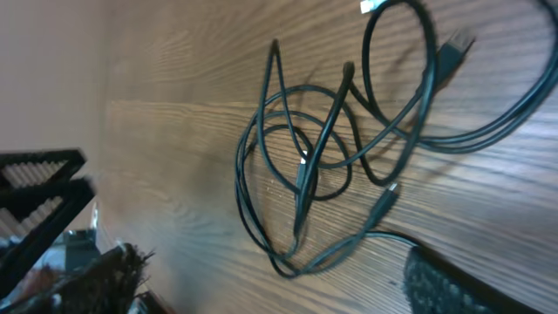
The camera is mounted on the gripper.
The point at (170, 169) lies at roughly 0.492 m from the camera.
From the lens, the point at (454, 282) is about 0.070 m away.
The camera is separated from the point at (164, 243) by 0.505 m.
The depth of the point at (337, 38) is 0.258 m.
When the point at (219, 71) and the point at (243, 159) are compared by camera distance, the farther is the point at (219, 71).
